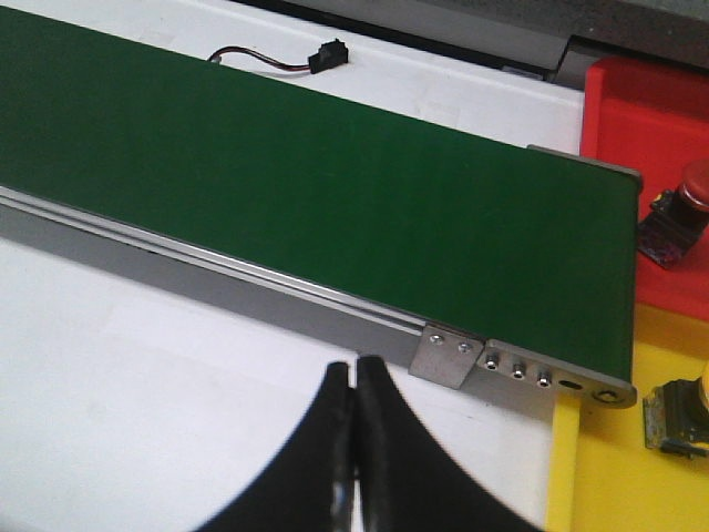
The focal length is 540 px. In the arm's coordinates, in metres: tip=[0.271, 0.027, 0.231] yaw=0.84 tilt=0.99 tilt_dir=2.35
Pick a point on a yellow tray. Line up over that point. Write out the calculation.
Yellow tray: pixel (609, 482)
Going straight down, the gripper lands: below the image
Offset right in the image ≈ 0.159 m
Offset up in the image ≈ 0.037 m
Image right, in the arm's axes = (cos(yaw), sin(yaw)) = (cos(0.84), sin(0.84)) = (0.667, 0.745)
Image up, in the arm's axes = (-sin(yaw), cos(yaw)) = (-0.745, 0.667)
Move = offset right × image right + offset up × image up = 0.159 × (0.667, 0.745) + 0.037 × (-0.745, 0.667) = (0.078, 0.143) m
New position = tip + move = (0.271, 0.027) + (0.078, 0.143) = (0.349, 0.170) m
Length of the move = √(0.078² + 0.143²) = 0.163 m
Lined up before moving (within 0.02 m)? 0.163 ≥ 0.02, so no
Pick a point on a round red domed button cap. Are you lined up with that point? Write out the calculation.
Round red domed button cap: pixel (695, 176)
Going straight down, the gripper lands: below the image
Offset right in the image ≈ 0.230 m
Offset up in the image ≈ 0.205 m
Image right, in the arm's axes = (cos(yaw), sin(yaw)) = (cos(0.84), sin(0.84)) = (0.667, 0.745)
Image up, in the arm's axes = (-sin(yaw), cos(yaw)) = (-0.745, 0.667)
Move = offset right × image right + offset up × image up = 0.230 × (0.667, 0.745) + 0.205 × (-0.745, 0.667) = (0.001, 0.308) m
New position = tip + move = (0.271, 0.027) + (0.001, 0.308) = (0.272, 0.335) m
Length of the move = √(0.001² + 0.308²) = 0.308 m
Lined up (within 0.02 m)? 0.308 ≥ 0.02, so no
